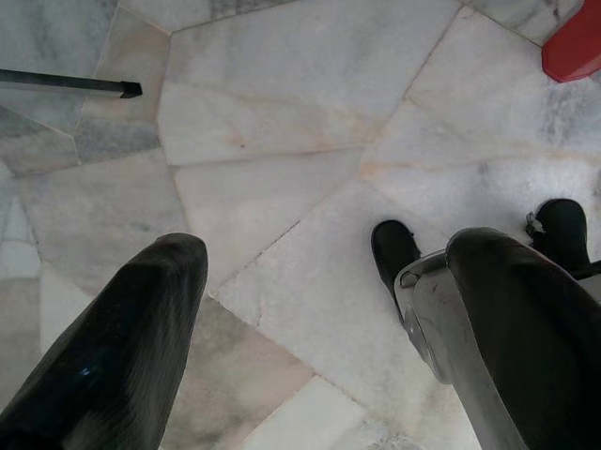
- the floor at pixel (x=282, y=112) camera depth: 64.2 cm
- which nearer point (x=151, y=307) or point (x=578, y=142): point (x=151, y=307)
- farther from viewpoint point (x=537, y=301) vs point (x=250, y=175): point (x=250, y=175)
- camera depth of point (x=254, y=190): 65.7 cm
- depth at point (x=187, y=33): 65.7 cm
